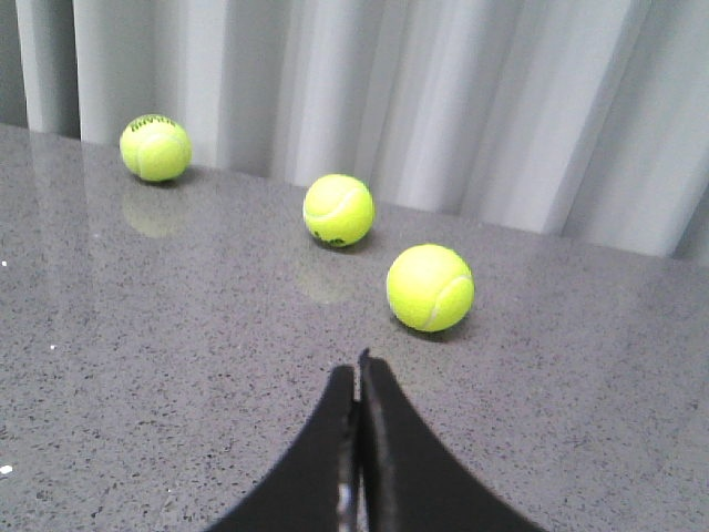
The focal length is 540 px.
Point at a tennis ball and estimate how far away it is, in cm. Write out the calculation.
Position in the image: (429, 279)
Opposite edges: (398, 257), (460, 319)
Span in pixels = sqrt((460 - 398)^2 + (319 - 257)^2) = 88 px
Real span ≈ 6.6 cm
Distance from the camera = focal length * real span / span in pixels = 540 * 6.6 / 88 = 40.5 cm
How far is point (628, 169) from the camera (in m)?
0.64
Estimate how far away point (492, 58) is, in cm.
58.9
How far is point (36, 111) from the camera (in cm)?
64.6
